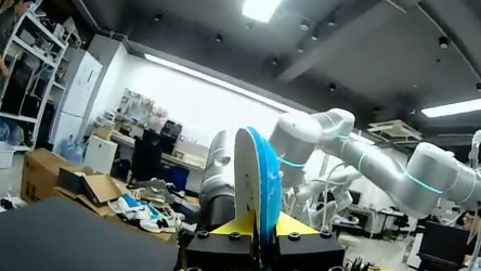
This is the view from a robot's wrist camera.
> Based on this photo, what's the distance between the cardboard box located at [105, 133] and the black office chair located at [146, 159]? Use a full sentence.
The direct distance between the cardboard box located at [105, 133] and the black office chair located at [146, 159] works out to 1255mm.
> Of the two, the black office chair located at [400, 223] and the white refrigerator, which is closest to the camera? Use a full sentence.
In the depth comparison of the black office chair located at [400, 223] and the white refrigerator, the closer one is the white refrigerator.
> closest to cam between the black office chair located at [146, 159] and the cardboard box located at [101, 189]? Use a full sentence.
When the black office chair located at [146, 159] and the cardboard box located at [101, 189] are compared by distance to the camera, the closer is the cardboard box.
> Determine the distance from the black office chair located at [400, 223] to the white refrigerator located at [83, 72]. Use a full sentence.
Taking depth into account, the black office chair located at [400, 223] and the white refrigerator located at [83, 72] are 8329mm apart.
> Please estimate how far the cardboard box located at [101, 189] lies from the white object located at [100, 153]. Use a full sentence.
As the crow flies, the cardboard box located at [101, 189] to the white object located at [100, 153] is 2610mm.
